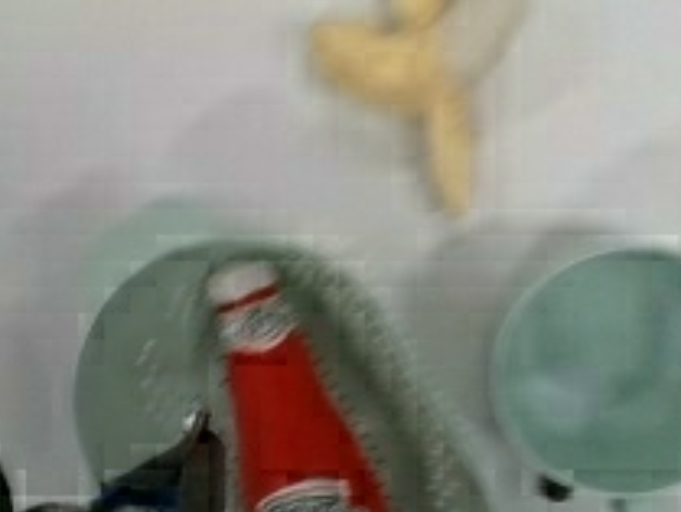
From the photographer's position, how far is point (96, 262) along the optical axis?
1.723 ft

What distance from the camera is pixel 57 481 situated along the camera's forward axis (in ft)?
1.66

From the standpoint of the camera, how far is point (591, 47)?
54.2cm

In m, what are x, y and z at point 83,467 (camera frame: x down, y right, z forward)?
(0.110, -0.133, 0.510)

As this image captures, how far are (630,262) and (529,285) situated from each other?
51mm

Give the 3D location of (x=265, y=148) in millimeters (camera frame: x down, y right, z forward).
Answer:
(-59, -41, 548)

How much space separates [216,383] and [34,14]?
0.726 feet

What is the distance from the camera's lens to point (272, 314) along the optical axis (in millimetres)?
513

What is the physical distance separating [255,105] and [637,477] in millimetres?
273

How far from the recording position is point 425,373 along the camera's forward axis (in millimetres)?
540

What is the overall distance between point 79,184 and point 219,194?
0.07 metres

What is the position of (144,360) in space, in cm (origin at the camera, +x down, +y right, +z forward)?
(5.4, -10.1, 51.2)

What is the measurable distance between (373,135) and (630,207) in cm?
14.0

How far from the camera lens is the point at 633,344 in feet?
1.72

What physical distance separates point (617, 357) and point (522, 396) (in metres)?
0.05

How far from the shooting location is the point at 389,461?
1.687 feet

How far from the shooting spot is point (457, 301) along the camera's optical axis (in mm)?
543

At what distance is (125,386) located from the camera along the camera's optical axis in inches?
19.86
